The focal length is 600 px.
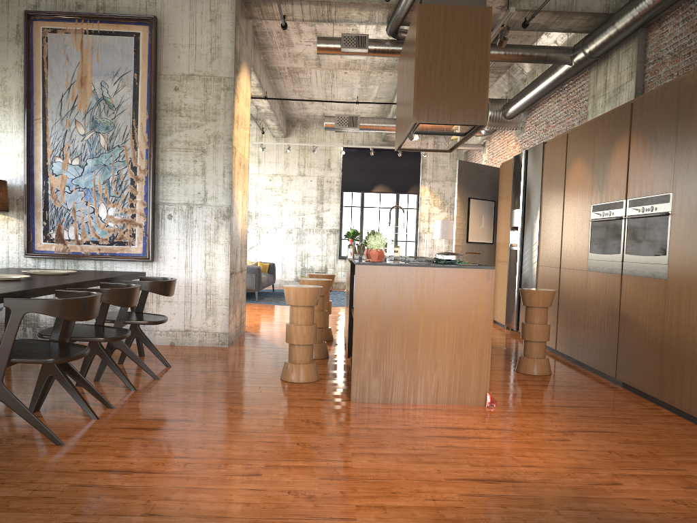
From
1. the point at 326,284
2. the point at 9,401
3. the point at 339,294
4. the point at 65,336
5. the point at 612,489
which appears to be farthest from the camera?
the point at 339,294

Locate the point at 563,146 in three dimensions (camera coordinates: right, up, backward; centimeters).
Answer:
(292, 182, -820)

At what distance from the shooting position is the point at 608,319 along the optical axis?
6698 mm

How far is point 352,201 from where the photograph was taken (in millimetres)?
19130

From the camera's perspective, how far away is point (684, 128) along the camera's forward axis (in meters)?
5.34

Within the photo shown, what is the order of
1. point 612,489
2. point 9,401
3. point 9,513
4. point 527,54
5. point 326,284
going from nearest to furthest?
point 9,513 → point 612,489 → point 9,401 → point 326,284 → point 527,54

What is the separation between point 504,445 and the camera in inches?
172

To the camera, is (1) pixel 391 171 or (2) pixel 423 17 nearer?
(2) pixel 423 17

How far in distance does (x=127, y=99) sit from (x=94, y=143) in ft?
2.31

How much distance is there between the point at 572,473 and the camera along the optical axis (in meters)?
3.86

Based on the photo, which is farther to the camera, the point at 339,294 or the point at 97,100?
the point at 339,294

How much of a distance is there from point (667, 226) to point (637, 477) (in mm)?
2698

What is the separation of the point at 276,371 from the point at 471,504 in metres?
3.59

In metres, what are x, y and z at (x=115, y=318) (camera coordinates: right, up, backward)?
(-2.33, -0.37, -6.04)

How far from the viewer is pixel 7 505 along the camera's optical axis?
3.13m

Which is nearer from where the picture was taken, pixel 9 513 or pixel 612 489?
pixel 9 513

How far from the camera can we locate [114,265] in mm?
7908

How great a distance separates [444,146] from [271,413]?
11.5ft

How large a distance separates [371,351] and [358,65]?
9.26 metres

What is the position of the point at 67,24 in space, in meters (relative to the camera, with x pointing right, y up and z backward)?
(-3.56, 3.26, -7.65)

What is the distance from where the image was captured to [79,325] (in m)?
5.45

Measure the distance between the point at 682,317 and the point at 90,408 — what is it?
16.4 ft

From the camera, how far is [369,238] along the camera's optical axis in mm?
5958
